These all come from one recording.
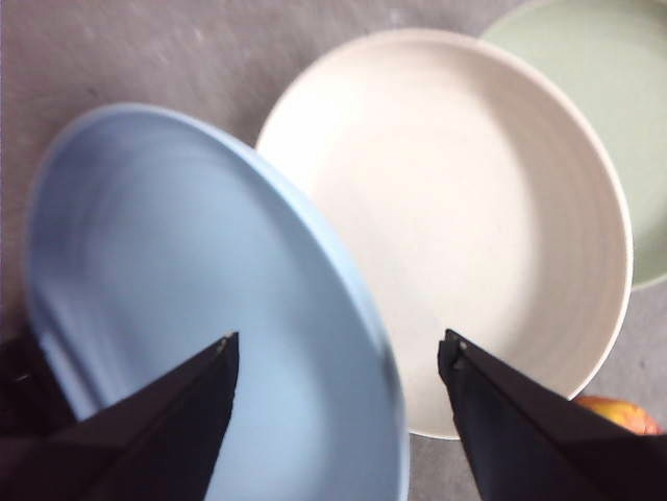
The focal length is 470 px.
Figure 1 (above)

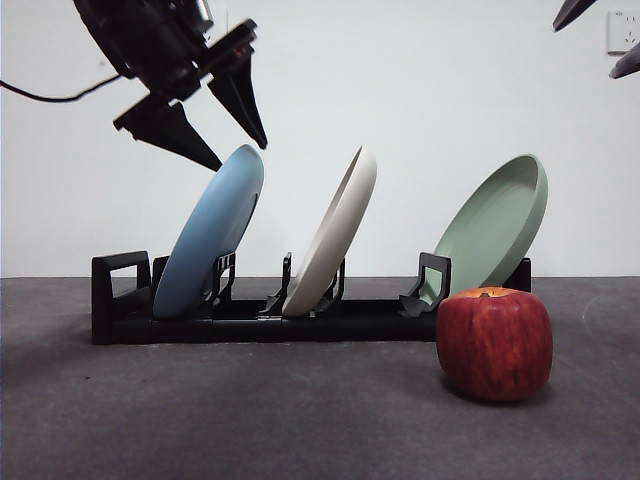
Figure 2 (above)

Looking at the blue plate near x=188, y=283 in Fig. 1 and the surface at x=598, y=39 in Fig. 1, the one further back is the surface at x=598, y=39 in Fig. 1.
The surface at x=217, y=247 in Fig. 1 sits 19.4 centimetres from the camera.
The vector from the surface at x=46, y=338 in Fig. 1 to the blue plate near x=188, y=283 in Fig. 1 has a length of 8.9 centimetres.
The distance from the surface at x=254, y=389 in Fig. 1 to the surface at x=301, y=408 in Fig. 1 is 2.5 centimetres.
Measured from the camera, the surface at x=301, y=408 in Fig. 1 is 19.1 centimetres away.
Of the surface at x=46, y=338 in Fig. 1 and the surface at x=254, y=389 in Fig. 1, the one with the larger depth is the surface at x=46, y=338 in Fig. 1.
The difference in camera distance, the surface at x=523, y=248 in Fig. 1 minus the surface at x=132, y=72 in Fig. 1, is -11.1 centimetres.
